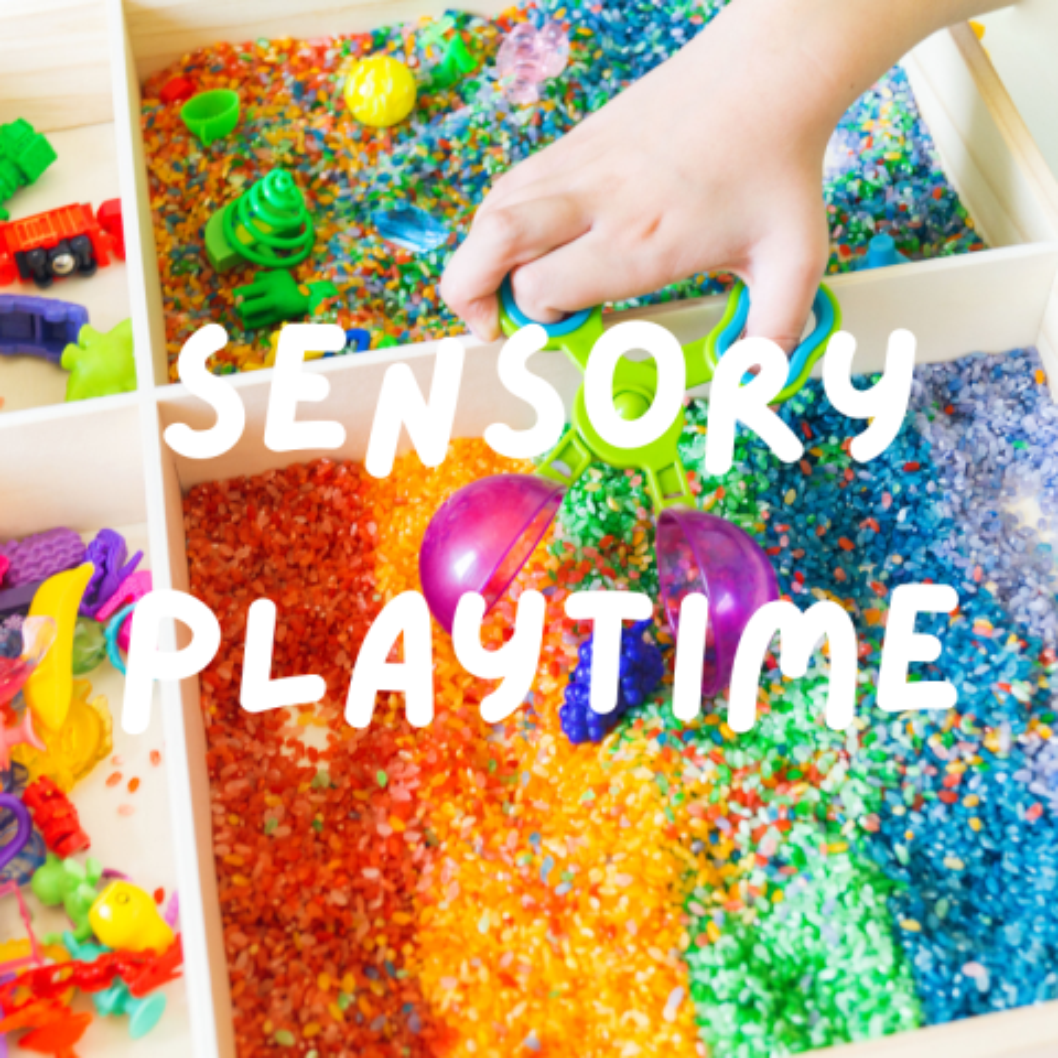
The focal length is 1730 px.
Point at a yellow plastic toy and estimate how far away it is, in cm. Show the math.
Position in the image: (60, 653)
Edge pixels: (47, 728), (69, 569)
Span in pixels = √((69 − 47)² + (728 − 569)²) = 161 px
True span ≈ 4.7 cm
Distance = focal length × true span / span in pixels = 1730 × 4.7 / 161 = 50.5 cm
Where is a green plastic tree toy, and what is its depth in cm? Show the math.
Position in the image: (261, 228)
Edge pixels: (206, 254), (303, 206)
Span in pixels = √((303 − 206)² + (254 − 206)²) = 108 px
True span ≈ 3.7 cm
Distance = focal length × true span / span in pixels = 1730 × 3.7 / 108 = 59.3 cm
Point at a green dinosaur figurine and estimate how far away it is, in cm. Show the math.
Position in the image: (278, 298)
Edge pixels: (236, 305), (338, 292)
Span in pixels = √((338 − 236)² + (305 − 292)²) = 103 px
True span ≈ 3.4 cm
Distance = focal length × true span / span in pixels = 1730 × 3.4 / 103 = 57.1 cm
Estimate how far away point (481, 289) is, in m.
0.501
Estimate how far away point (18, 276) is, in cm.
61.2
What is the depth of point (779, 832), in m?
0.483
